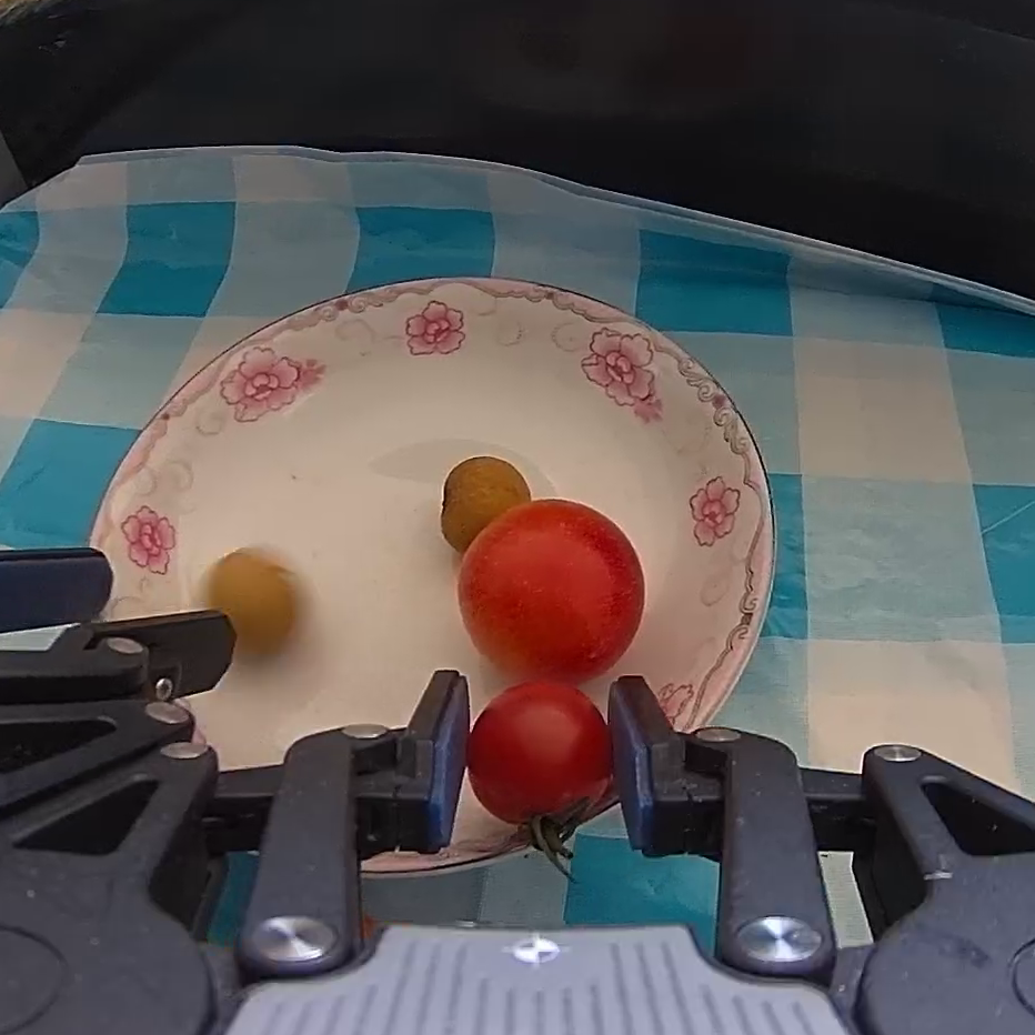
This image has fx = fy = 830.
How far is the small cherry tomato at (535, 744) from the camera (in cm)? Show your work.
Real span: about 2.3 cm
Endpoints: (519, 685), (555, 814)
Apparent span = sqrt((555 - 519)^2 + (814 - 685)^2) = 134 px
Distance = focal length * real span / apparent span = 830 * 2.3 / 134 = 14.2 cm
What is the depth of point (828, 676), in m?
0.206
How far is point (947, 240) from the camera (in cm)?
26.3
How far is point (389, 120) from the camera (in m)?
0.284
